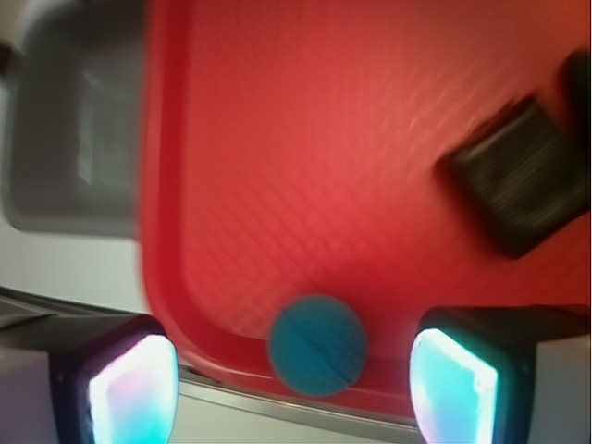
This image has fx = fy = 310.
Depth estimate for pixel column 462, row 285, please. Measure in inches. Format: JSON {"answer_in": 6}
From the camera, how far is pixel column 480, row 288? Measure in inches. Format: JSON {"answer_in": 6}
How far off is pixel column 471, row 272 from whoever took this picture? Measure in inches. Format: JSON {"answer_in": 6}
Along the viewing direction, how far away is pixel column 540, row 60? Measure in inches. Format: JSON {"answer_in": 5}
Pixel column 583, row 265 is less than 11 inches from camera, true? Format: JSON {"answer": true}
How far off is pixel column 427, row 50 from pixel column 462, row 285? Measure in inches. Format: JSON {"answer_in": 5}
